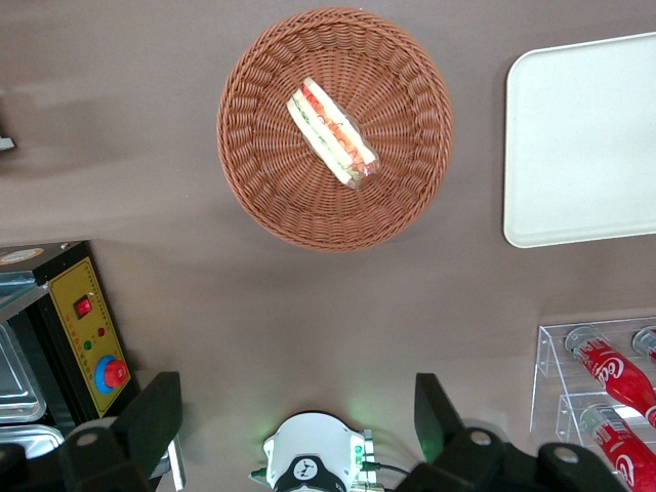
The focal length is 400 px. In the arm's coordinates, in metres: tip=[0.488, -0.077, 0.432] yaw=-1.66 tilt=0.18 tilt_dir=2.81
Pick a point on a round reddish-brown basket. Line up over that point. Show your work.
Round reddish-brown basket: at (264, 189)
Going straight down, the gripper lands at: (332, 188)
Error right in the picture ≈ -0.094 m
Error up in the picture ≈ 0.002 m
Picture right, in the arm's axes = (cos(yaw), sin(yaw)) = (cos(-1.66), sin(-1.66)) = (-0.089, -0.996)
Picture up, in the arm's axes = (-sin(yaw), cos(yaw)) = (0.996, -0.089)
Move = error right × picture right + error up × picture up = -0.094 × (-0.089, -0.996) + 0.002 × (0.996, -0.089) = (0.010, 0.093) m
Target = tip + move = (0.488, -0.077) + (0.010, 0.093) = (0.498, 0.016) m
Distance to move = √(0.010² + 0.093²) = 0.094 m
Already lined up (within 0.02 m)? 0.094 ≥ 0.02, so no
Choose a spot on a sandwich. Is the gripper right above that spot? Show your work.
Sandwich: at (330, 134)
Going straight down, the gripper lands at: (332, 188)
Error right in the picture ≈ 0.001 m
Error up in the picture ≈ 0.077 m
Picture right, in the arm's axes = (cos(yaw), sin(yaw)) = (cos(-1.66), sin(-1.66)) = (-0.089, -0.996)
Picture up, in the arm's axes = (-sin(yaw), cos(yaw)) = (0.996, -0.089)
Move = error right × picture right + error up × picture up = 0.001 × (-0.089, -0.996) + 0.077 × (0.996, -0.089) = (0.077, -0.008) m
Target = tip + move = (0.488, -0.077) + (0.077, -0.008) = (0.565, -0.085) m
Distance to move = √(0.077² + (-0.008)²) = 0.077 m
Lined up (within 0.02 m)? 0.077 ≥ 0.02, so no
